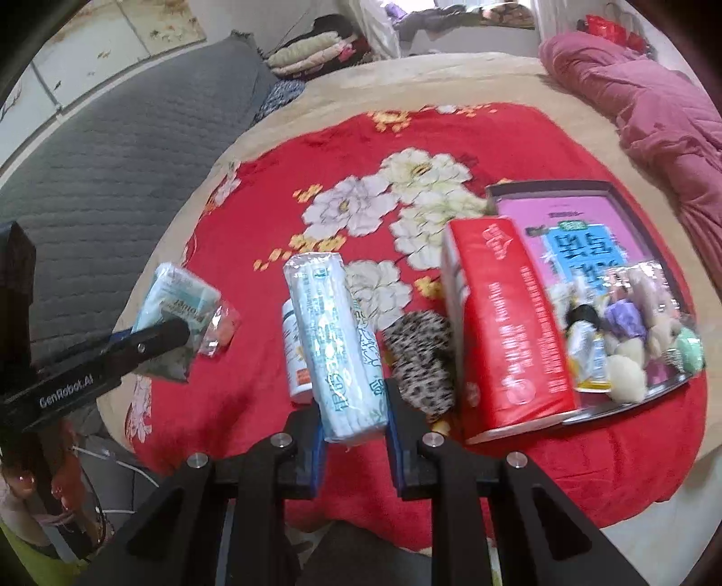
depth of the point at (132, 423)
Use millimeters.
The depth is 316mm.
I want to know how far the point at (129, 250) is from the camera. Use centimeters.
Close to 55.7cm.
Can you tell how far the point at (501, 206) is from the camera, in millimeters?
Close to 316mm.
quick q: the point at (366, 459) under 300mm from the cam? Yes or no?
yes
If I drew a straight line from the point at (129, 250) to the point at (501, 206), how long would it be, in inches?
33.9in
